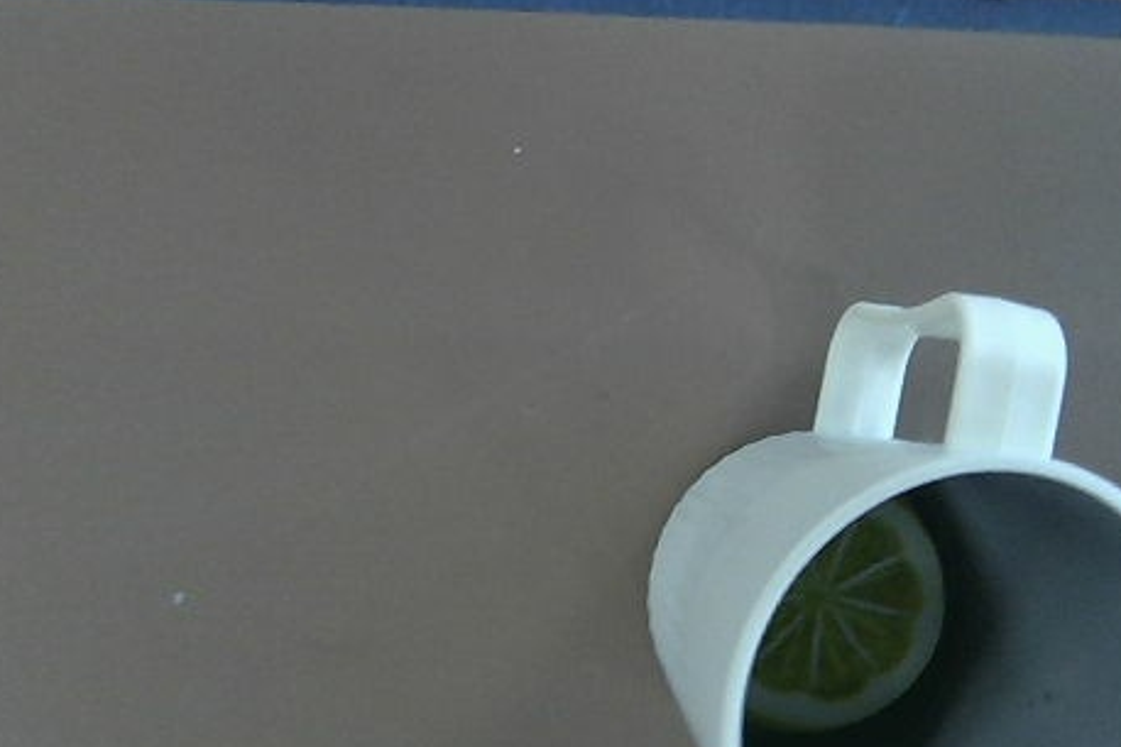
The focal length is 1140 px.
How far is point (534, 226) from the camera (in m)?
0.26
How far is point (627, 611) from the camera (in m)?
0.27
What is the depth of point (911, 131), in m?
0.27
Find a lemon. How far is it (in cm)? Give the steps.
Pixel: (850, 635)
Edge pixels: (788, 730), (921, 530)
Size in pixels = √((921 - 788)² + (730 - 530)²) = 240 px
Real size ≈ 5.3 cm
Depth = focal length × real size / size in pixels = 1140 × 5.3 / 240 = 25.2 cm
